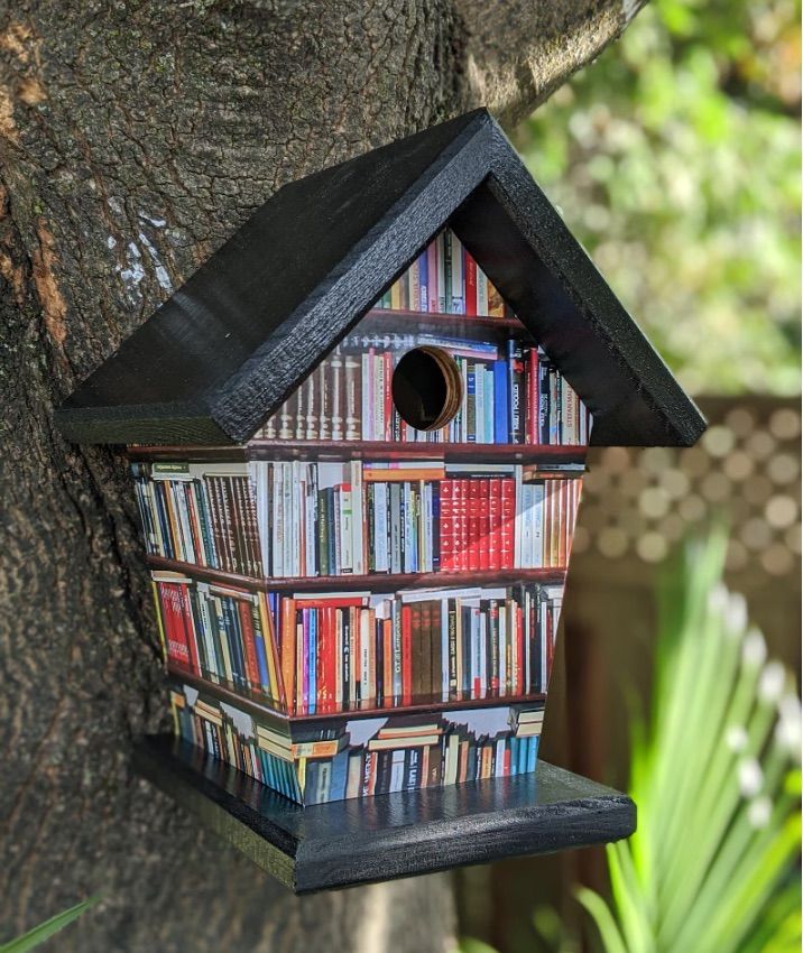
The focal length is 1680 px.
Q: How broad is the birdhouse? Measure in cm.
A: 22.7 centimeters, roughly.
Q: What is the real-world size of the black gabled roof at its longest? Measure in cm.
A: Around 19.2 centimeters, longest side.
Q: Length of the straight line joining the birdhouse @ (377, 491) and the black gabled roof @ (348, 271)? Measure in cm.
A: It's about 8.5 centimeters.
